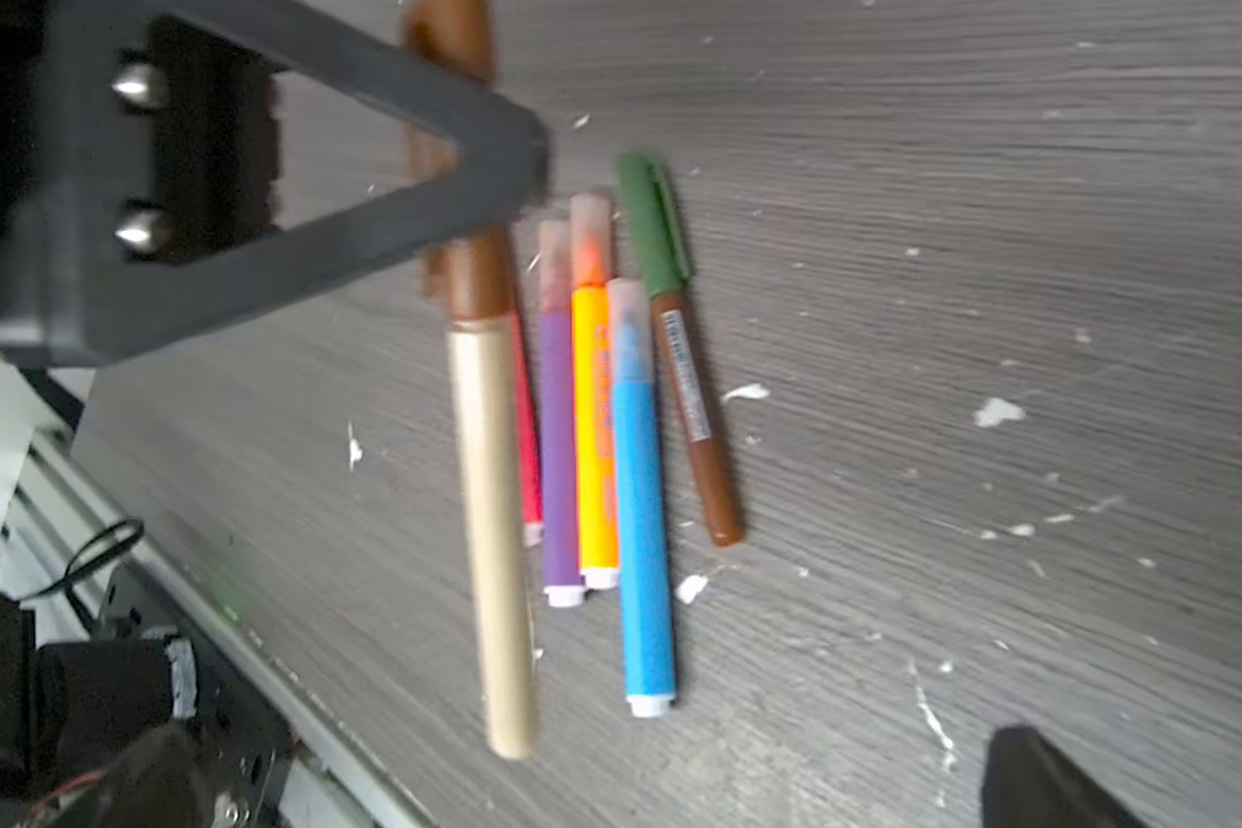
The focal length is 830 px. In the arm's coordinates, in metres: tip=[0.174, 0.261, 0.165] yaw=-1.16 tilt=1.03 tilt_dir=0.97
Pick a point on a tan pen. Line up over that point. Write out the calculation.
Tan pen: at (446, 26)
Spot straight below the gripper: (1000, 683)
Error right in the picture ≈ -0.028 m
Error up in the picture ≈ 0.106 m
Picture right, in the arm's axes = (cos(yaw), sin(yaw)) = (cos(-1.16), sin(-1.16)) = (0.399, -0.917)
Picture up, in the arm's axes = (-sin(yaw), cos(yaw)) = (0.917, 0.399)
Move = error right * picture right + error up * picture up = -0.028 * (0.399, -0.917) + 0.106 * (0.917, 0.399) = (0.086, 0.068) m
New position = tip + move = (0.174, 0.261) + (0.086, 0.068) = (0.260, 0.329) m
Length of the move = sqrt(0.086^2 + 0.068^2) = 0.110 m
Already lined up (within 0.02 m)? 0.110 >= 0.02, so no
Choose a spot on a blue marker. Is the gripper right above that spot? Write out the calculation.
Blue marker: at (627, 297)
Spot straight below the gripper: (1000, 683)
Error right in the picture ≈ -0.101 m
Error up in the picture ≈ 0.115 m
Picture right, in the arm's axes = (cos(yaw), sin(yaw)) = (cos(-1.16), sin(-1.16)) = (0.399, -0.917)
Picture up, in the arm's axes = (-sin(yaw), cos(yaw)) = (0.917, 0.399)
Move = error right * picture right + error up * picture up = -0.101 * (0.399, -0.917) + 0.115 * (0.917, 0.399) = (0.065, 0.139) m
New position = tip + move = (0.174, 0.261) + (0.065, 0.139) = (0.239, 0.400) m
Length of the move = sqrt(0.065^2 + 0.139^2) = 0.153 m
Lined up (within 0.02 m)? 0.153 >= 0.02, so no
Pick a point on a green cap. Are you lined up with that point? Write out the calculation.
Green cap: at (651, 210)
Spot straight below the gripper: (1000, 683)
Error right in the picture ≈ -0.089 m
Error up in the picture ≈ 0.143 m
Picture right, in the arm's axes = (cos(yaw), sin(yaw)) = (cos(-1.16), sin(-1.16)) = (0.399, -0.917)
Picture up, in the arm's axes = (-sin(yaw), cos(yaw)) = (0.917, 0.399)
Move = error right * picture right + error up * picture up = -0.089 * (0.399, -0.917) + 0.143 * (0.917, 0.399) = (0.096, 0.139) m
New position = tip + move = (0.174, 0.261) + (0.096, 0.139) = (0.270, 0.400) m
Length of the move = sqrt(0.096^2 + 0.139^2) = 0.169 m
Lined up (within 0.02 m)? 0.169 >= 0.02, so no
